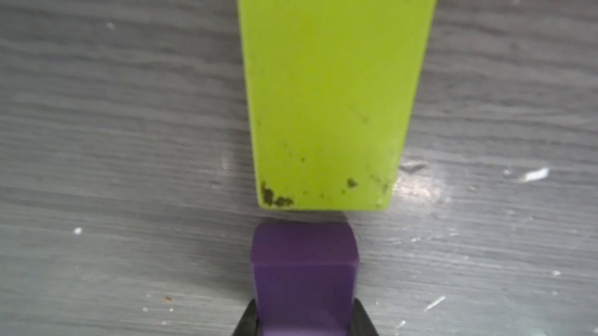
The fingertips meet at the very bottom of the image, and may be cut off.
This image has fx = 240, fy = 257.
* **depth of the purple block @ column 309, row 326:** 0.079 meters
